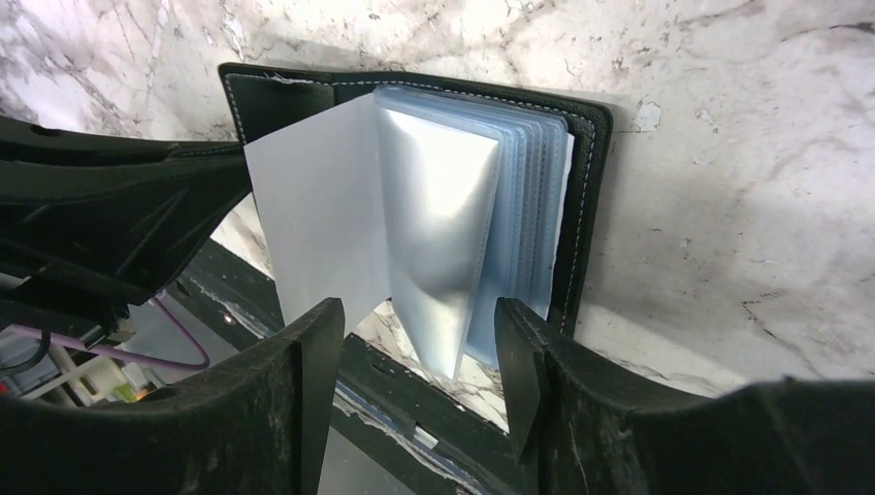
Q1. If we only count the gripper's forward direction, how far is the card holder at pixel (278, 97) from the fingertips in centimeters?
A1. 9.2

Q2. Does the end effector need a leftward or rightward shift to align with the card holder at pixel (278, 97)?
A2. left

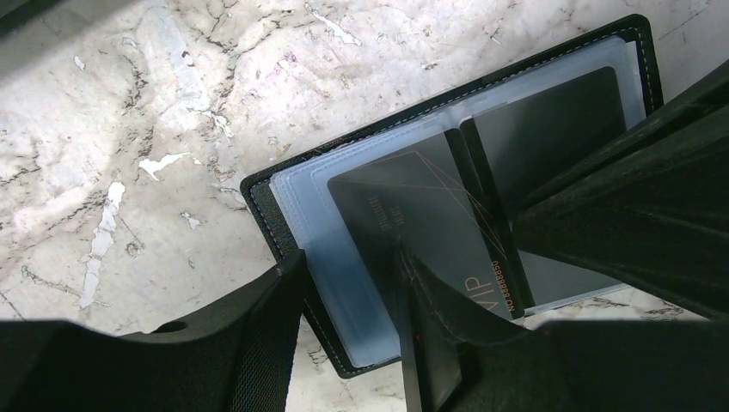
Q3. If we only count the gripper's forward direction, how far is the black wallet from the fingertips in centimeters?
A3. 5.4

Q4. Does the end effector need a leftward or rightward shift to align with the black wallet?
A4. right

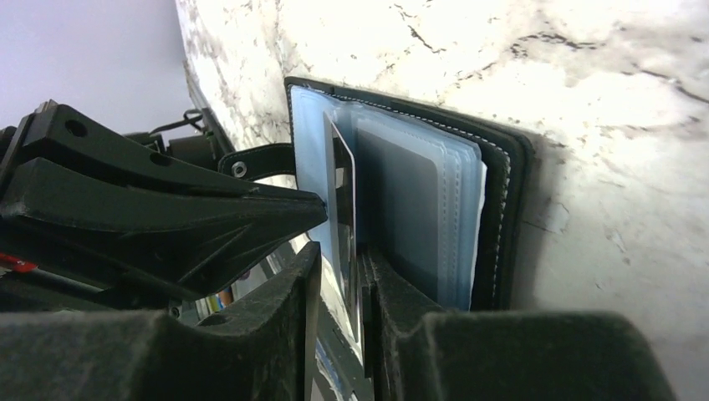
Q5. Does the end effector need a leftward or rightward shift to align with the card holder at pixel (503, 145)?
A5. right

